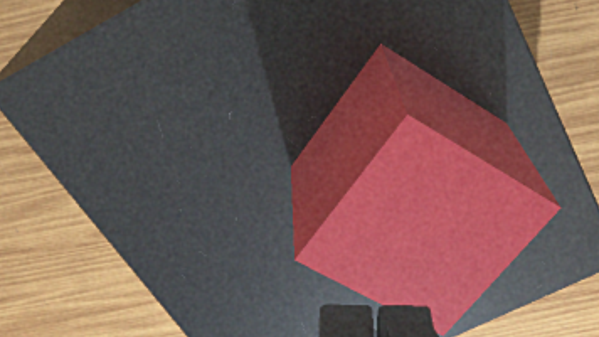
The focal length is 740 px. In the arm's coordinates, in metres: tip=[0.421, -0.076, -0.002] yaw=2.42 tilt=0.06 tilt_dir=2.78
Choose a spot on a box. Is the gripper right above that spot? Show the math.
Box: pixel (256, 71)
Spot straight below the gripper: (357, 229)
Error right in the picture ≈ -0.021 m
Error up in the picture ≈ 0.020 m
Picture right, in the arm's axes = (cos(yaw), sin(yaw)) = (cos(2.42), sin(2.42)) = (-0.751, 0.661)
Picture up, in the arm's axes = (-sin(yaw), cos(yaw)) = (-0.661, -0.751)
Move = error right × picture right + error up × picture up = -0.021 × (-0.751, 0.661) + 0.020 × (-0.661, -0.751) = (0.003, -0.029) m
Goal = tip + move = (0.421, -0.076) + (0.003, -0.029) = (0.424, -0.105) m
Length of the move = √(0.003² + (-0.029)²) = 0.029 m
Lined up (within 0.02 m)? 0.029 ≥ 0.02, so no
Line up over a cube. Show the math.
Cube: pixel (414, 192)
Spot straight below the gripper: (357, 229)
Error right in the picture ≈ 0.011 m
Error up in the picture ≈ 0.008 m
Picture right, in the arm's axes = (cos(yaw), sin(yaw)) = (cos(2.42), sin(2.42)) = (-0.751, 0.661)
Picture up, in the arm's axes = (-sin(yaw), cos(yaw)) = (-0.661, -0.751)
Move = error right × picture right + error up × picture up = 0.011 × (-0.751, 0.661) + 0.008 × (-0.661, -0.751) = (-0.014, 0.001) m
Goal = tip + move = (0.421, -0.076) + (-0.014, 0.001) = (0.407, -0.075) m
Length of the move = √((-0.014)² + 0.001²) = 0.014 m
Already lined up (within 0.02 m)? 0.014 < 0.02, so yes
